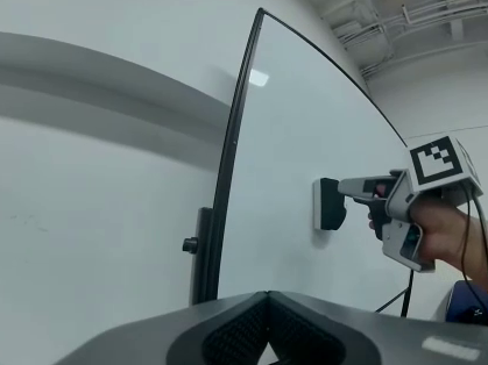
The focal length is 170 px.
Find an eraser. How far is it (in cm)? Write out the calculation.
Position in the image: (331, 205)
Opposite edges: (328, 178), (330, 230)
Apparent size = √((330 - 328)² + (230 - 178)²) = 52 px
Actual size ≈ 11.4 cm
Depth = focal length · actual size / apparent size = 170 · 11.4 / 52 = 37.3 cm
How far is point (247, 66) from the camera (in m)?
0.301
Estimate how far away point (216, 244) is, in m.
0.255
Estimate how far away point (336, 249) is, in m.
0.426
